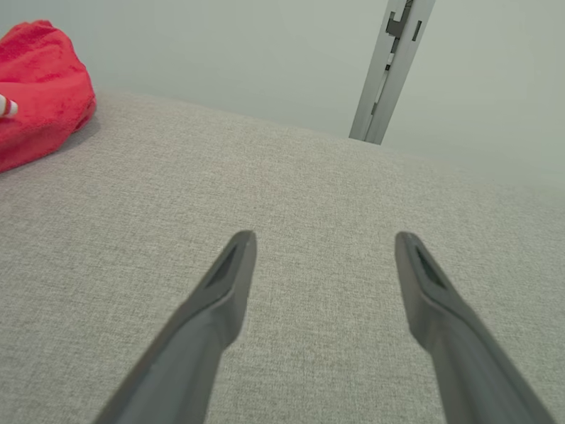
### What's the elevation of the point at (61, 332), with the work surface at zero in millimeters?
Around 0 millimetres

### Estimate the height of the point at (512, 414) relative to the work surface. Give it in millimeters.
Around 121 millimetres

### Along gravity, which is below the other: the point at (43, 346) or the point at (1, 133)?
The point at (43, 346)

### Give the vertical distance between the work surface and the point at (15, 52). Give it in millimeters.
Around 37 millimetres

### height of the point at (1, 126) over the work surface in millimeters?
Around 29 millimetres

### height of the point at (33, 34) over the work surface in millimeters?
Around 49 millimetres

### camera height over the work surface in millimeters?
Around 173 millimetres

